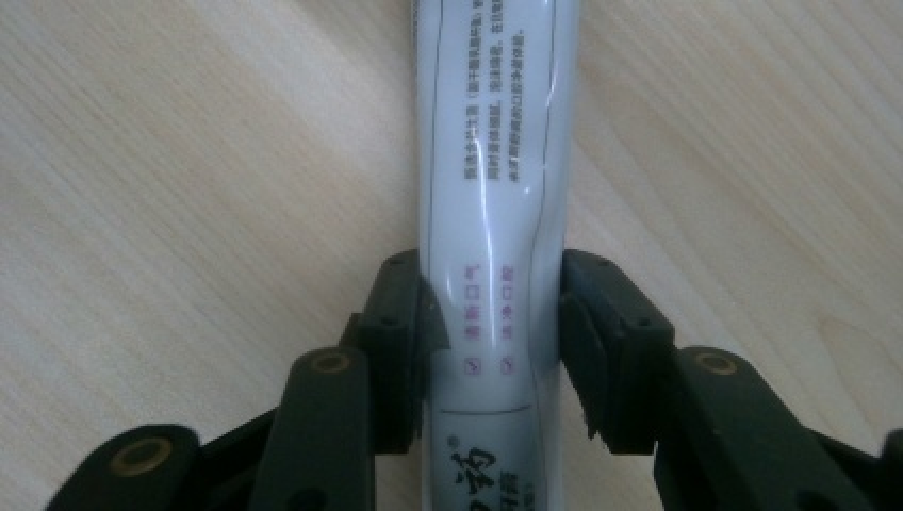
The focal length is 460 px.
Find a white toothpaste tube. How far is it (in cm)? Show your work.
Location: (497, 45)
Edges: (420, 255), (561, 255)
Apparent span = 561 − 420 = 141 px
Physical span ≈ 2.6 cm
Depth = focal length × physical span ÷ apparent span = 460 × 2.6 ÷ 141 = 8.5 cm
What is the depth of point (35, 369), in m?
0.107
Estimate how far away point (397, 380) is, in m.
0.070
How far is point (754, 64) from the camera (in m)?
0.131
